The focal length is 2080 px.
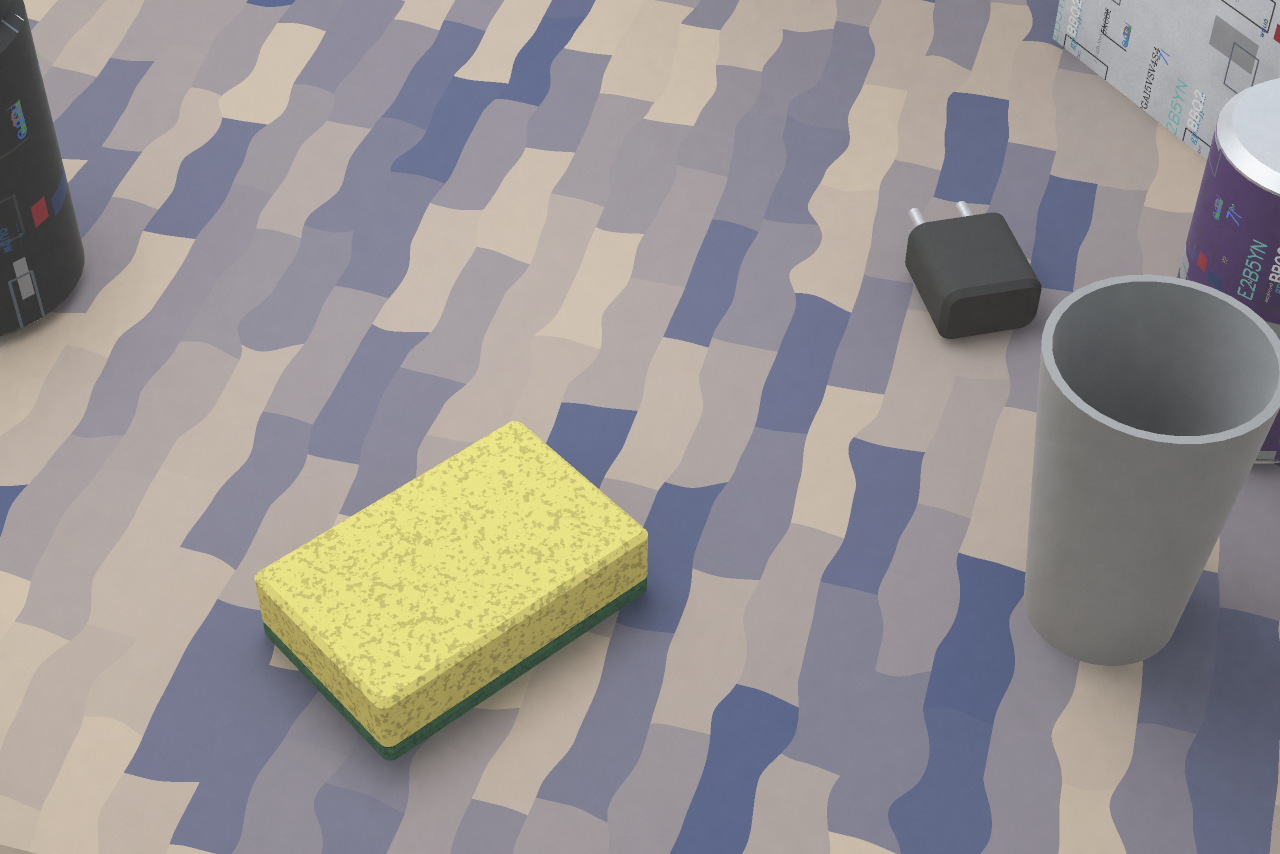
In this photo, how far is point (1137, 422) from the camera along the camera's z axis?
65.2 centimetres

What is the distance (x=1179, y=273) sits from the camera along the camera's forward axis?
0.70m

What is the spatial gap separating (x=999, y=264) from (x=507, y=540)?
22.2cm

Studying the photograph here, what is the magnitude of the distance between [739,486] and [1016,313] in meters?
0.13

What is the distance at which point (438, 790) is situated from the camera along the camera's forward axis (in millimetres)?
624

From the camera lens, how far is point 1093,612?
0.64 metres

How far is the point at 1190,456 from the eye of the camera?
57.5cm

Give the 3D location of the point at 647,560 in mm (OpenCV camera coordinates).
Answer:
(2, 43, 669)

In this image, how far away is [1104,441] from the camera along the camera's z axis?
58.1 centimetres

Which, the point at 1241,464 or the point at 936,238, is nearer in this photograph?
the point at 1241,464

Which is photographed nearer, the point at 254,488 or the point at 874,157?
the point at 254,488

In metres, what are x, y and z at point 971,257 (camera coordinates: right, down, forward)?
(0.121, -0.062, 0.758)

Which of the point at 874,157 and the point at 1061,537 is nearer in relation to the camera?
the point at 1061,537

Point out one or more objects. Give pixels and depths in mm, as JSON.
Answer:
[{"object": "cup", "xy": [1130, 485], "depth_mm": 589}, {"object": "sponge", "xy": [452, 587], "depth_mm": 641}]

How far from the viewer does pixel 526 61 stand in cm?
88.3

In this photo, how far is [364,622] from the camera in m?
0.63

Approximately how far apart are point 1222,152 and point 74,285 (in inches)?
16.21

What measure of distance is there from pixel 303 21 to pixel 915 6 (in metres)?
0.27
